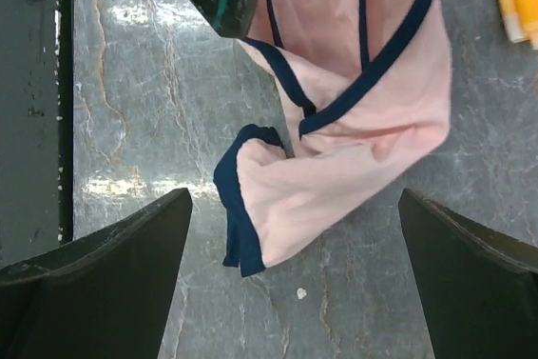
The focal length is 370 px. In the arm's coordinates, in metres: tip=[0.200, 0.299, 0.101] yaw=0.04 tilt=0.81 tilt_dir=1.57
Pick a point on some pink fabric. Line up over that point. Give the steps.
Pink fabric: at (346, 160)
Spot straight below the gripper: (292, 187)
Gap right in the picture ≈ 0.024 m
Gap up in the picture ≈ 0.013 m
Picture right, in the arm's axes = (cos(yaw), sin(yaw)) = (cos(0.04), sin(0.04)) = (0.999, 0.040)
Picture up, in the arm's axes = (-sin(yaw), cos(yaw)) = (-0.040, 0.999)
Move = gap right × picture right + gap up × picture up = 0.024 × (0.999, 0.040) + 0.013 × (-0.040, 0.999) = (0.023, 0.014) m
Target = tip + move = (0.200, 0.299) + (0.023, 0.014) = (0.223, 0.313) m
Length of the move = √(0.023² + 0.014²) = 0.027 m
Lined up to begin with (within 0.02 m)? 0.027 ≥ 0.02, so no
